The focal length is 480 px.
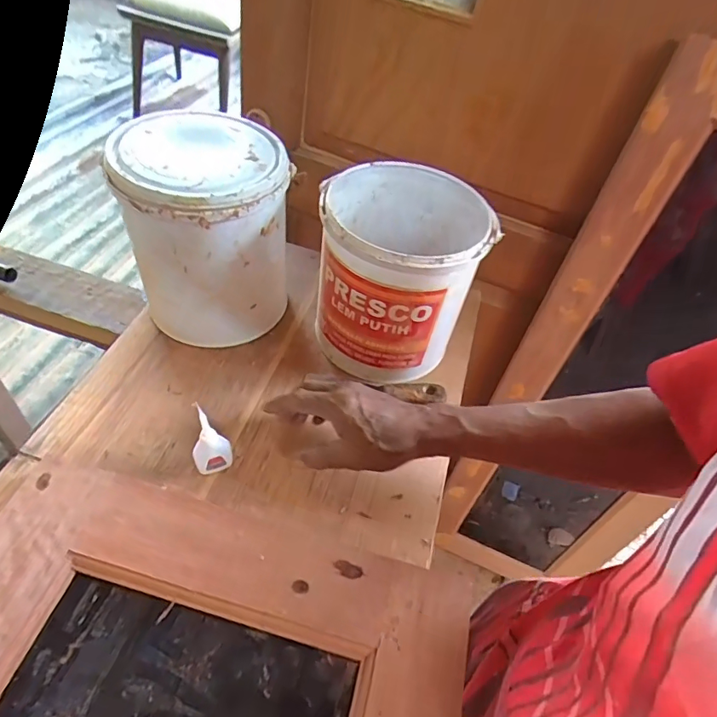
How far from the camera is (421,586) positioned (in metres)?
0.405

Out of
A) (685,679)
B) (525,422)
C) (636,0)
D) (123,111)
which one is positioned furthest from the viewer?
(123,111)

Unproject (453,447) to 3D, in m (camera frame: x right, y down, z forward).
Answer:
(0.086, 0.081, 0.434)

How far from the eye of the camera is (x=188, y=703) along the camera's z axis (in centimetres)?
34.6

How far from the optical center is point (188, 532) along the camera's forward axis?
16.08 inches

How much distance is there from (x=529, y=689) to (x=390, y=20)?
33.28 inches

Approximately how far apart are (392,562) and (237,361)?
0.302m

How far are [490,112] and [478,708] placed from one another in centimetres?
73.9

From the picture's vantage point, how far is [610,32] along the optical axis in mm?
516

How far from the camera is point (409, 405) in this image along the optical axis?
455 millimetres

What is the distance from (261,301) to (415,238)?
0.685 feet

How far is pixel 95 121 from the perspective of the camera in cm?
223.7

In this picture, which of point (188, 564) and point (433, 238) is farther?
point (433, 238)

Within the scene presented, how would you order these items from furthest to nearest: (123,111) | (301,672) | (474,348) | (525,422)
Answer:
(123,111) > (474,348) > (525,422) > (301,672)

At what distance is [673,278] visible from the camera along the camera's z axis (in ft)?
2.303

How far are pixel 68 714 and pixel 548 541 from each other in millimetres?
1358

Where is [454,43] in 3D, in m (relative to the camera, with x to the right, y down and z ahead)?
(0.143, -0.469, 0.710)

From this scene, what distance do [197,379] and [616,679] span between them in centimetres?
46.6

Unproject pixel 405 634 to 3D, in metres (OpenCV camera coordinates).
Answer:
(0.038, 0.219, 0.379)

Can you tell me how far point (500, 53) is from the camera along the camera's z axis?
538 millimetres

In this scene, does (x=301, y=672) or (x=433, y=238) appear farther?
(x=433, y=238)

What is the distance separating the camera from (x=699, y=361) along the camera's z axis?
325mm

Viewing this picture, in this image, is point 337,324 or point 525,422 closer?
point 525,422
